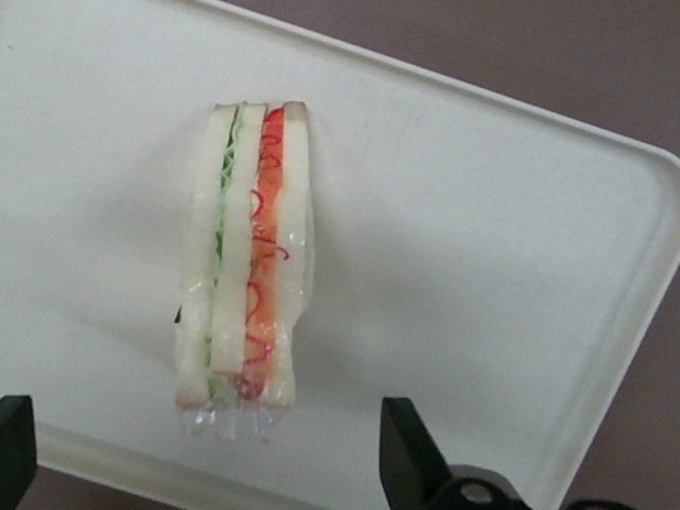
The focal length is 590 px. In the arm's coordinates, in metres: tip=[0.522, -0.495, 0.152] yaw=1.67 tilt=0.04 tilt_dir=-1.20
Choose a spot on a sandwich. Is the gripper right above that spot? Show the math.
Sandwich: at (249, 257)
Spot straight below the gripper: (228, 330)
Gap right in the image ≈ 0.007 m
Gap up in the image ≈ 0.023 m
Image right, in the arm's axes = (cos(yaw), sin(yaw)) = (cos(1.67), sin(1.67)) = (-0.099, 0.995)
Image up, in the arm's axes = (-sin(yaw), cos(yaw)) = (-0.995, -0.099)
Move = gap right × image right + gap up × image up = 0.007 × (-0.099, 0.995) + 0.023 × (-0.995, -0.099) = (-0.024, 0.005) m
New position = tip + move = (0.522, -0.495) + (-0.024, 0.005) = (0.498, -0.490) m
Length of the move = √((-0.024)² + 0.005²) = 0.025 m
Lined up (within 0.02 m)? 0.025 ≥ 0.02, so no
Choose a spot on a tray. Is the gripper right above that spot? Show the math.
Tray: at (480, 240)
Spot straight below the gripper: (228, 330)
Gap right in the image ≈ 0.123 m
Gap up in the image ≈ 0.015 m
Image right, in the arm's axes = (cos(yaw), sin(yaw)) = (cos(1.67), sin(1.67)) = (-0.099, 0.995)
Image up, in the arm's axes = (-sin(yaw), cos(yaw)) = (-0.995, -0.099)
Move = gap right × image right + gap up × image up = 0.123 × (-0.099, 0.995) + 0.015 × (-0.995, -0.099) = (-0.027, 0.121) m
New position = tip + move = (0.522, -0.495) + (-0.027, 0.121) = (0.495, -0.374) m
Length of the move = √((-0.027)² + 0.121²) = 0.124 m
Lined up (within 0.02 m)? 0.124 ≥ 0.02, so no
